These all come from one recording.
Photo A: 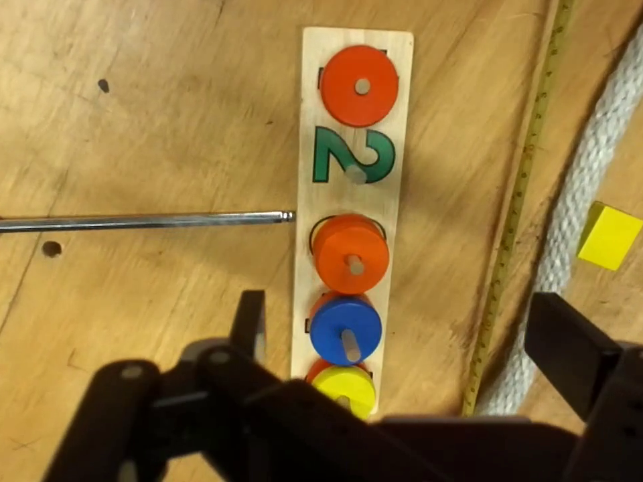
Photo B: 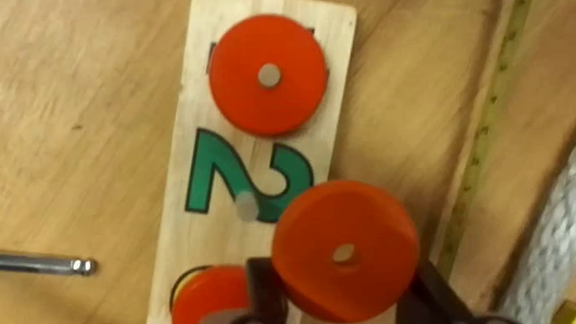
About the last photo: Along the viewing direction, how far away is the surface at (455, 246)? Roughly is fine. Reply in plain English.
It's 21 centimetres away.

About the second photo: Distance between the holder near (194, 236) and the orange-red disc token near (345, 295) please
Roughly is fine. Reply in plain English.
7 centimetres or so.

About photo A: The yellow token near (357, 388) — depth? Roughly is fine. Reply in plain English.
Approximately 28 centimetres.

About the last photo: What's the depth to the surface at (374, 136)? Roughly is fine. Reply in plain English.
The camera is 22 centimetres from the surface at (374, 136).

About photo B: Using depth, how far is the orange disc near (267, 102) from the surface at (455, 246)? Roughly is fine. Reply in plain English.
About 8 centimetres, straight-line.

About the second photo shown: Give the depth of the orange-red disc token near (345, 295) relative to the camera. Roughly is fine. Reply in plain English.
It's roughly 16 centimetres from the lens.

